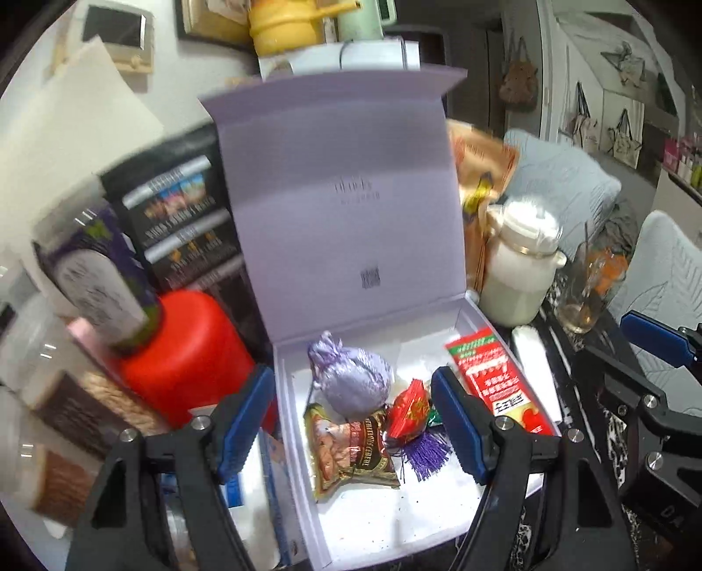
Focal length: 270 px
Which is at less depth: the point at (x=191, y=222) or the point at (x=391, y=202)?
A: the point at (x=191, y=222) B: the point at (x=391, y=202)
A: the point at (x=191, y=222)
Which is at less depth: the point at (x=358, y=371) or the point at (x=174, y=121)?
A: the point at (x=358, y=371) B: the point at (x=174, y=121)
A: the point at (x=358, y=371)
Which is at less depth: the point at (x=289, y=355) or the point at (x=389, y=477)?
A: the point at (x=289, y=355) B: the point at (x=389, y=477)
B: the point at (x=389, y=477)
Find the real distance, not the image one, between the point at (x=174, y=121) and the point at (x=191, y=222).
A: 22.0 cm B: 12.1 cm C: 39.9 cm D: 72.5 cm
C: 39.9 cm
